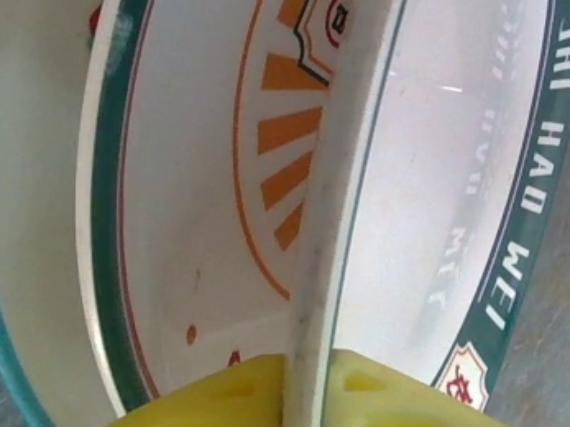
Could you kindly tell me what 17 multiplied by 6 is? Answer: 17 multiplied by 6 is 102.
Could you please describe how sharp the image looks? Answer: The image is somewhat soft and grainy, though the larger printed letters are still readable.
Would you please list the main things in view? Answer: The photo shows white dishes with green or teal edges and printed designs, yellow gripper fingers at the bottom, and a bit of grey surface.
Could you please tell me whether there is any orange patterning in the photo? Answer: Yes, there is.
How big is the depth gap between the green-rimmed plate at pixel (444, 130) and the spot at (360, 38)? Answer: Approximately 10cm.
